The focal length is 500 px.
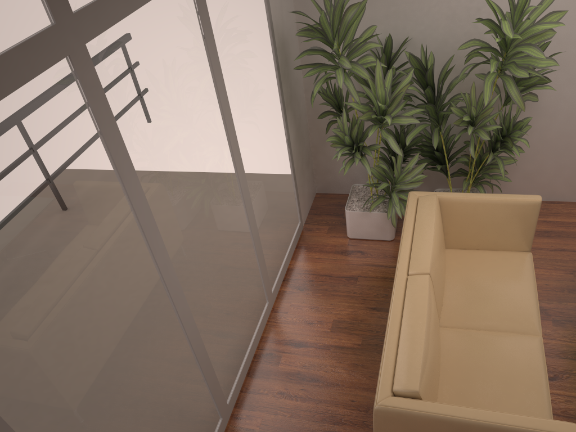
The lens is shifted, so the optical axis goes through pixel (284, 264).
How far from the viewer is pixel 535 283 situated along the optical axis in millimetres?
3237

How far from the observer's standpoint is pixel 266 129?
11.6 ft

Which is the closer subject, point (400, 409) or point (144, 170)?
point (144, 170)

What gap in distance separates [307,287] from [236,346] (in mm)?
1006

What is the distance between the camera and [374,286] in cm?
400

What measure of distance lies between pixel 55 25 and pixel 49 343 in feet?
3.41

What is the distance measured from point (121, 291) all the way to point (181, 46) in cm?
120

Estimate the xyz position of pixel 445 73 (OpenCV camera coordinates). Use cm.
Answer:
(117, -138, 358)

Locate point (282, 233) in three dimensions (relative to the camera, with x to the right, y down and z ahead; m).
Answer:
(-0.02, -0.25, 4.07)

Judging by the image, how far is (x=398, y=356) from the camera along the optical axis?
2.47m

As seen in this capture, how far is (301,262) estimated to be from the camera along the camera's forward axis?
434cm

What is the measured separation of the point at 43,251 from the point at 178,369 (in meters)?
1.13

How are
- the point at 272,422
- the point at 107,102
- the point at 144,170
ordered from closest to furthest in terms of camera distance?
the point at 107,102
the point at 144,170
the point at 272,422

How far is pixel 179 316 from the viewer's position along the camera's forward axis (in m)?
2.51

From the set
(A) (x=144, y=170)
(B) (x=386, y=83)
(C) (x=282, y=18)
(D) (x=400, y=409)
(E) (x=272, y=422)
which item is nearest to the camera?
(A) (x=144, y=170)

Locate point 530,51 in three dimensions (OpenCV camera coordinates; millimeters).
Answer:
(1450, -1255, 2928)

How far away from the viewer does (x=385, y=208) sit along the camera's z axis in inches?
167

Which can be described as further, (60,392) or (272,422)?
(272,422)

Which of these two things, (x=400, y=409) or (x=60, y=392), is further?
(x=400, y=409)

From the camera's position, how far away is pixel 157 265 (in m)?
2.28

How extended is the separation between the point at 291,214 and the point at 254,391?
1.59 meters

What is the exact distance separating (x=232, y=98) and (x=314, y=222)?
198cm

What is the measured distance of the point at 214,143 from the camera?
108 inches
